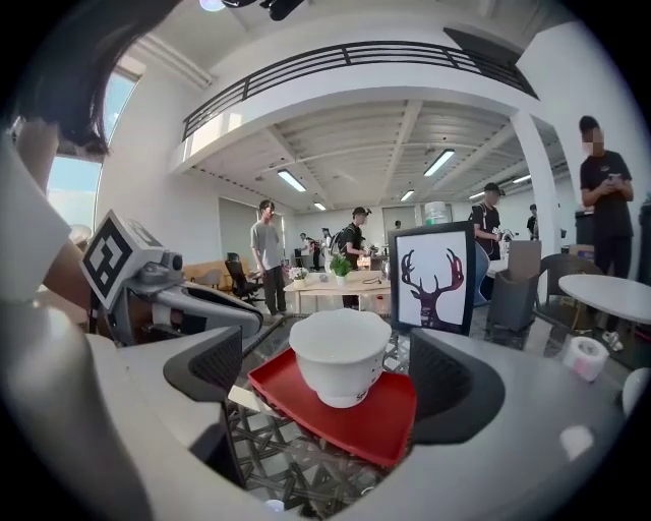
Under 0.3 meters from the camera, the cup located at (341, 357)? Yep.
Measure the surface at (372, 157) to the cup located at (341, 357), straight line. Roughly 3.58 meters.
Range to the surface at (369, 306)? Roughly 2.13 meters.
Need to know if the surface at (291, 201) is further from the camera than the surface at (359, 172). Yep.
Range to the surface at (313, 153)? Roughly 2.57 meters.
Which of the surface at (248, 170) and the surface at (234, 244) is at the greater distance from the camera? The surface at (234, 244).
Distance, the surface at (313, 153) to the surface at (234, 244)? Roughly 2.82 meters.
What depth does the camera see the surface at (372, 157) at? Roughly 2.79 meters.
